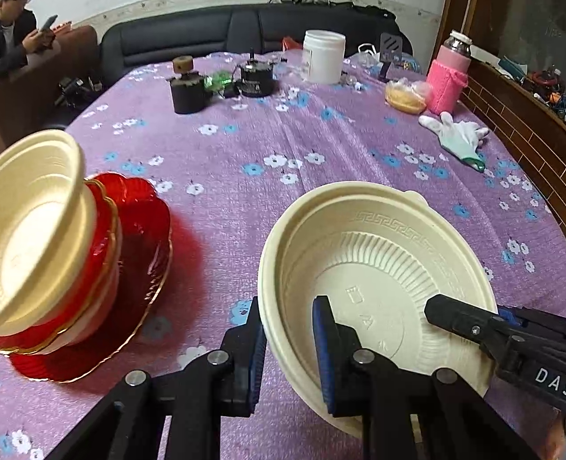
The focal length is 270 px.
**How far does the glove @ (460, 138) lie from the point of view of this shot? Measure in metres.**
0.374 m

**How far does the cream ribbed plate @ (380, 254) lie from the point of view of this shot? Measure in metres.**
0.179 m

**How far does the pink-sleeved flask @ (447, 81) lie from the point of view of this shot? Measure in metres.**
0.405 m

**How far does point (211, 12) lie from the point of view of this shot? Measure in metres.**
1.112 m

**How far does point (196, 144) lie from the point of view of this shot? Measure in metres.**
0.345 m

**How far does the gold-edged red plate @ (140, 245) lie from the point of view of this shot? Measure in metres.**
0.214 m

